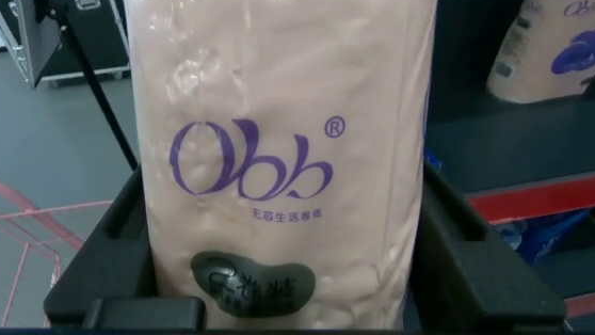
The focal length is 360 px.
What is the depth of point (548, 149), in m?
0.491
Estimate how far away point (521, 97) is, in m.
0.564
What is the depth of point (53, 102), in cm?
242.8
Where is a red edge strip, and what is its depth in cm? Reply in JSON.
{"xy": [532, 202], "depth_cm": 44.3}
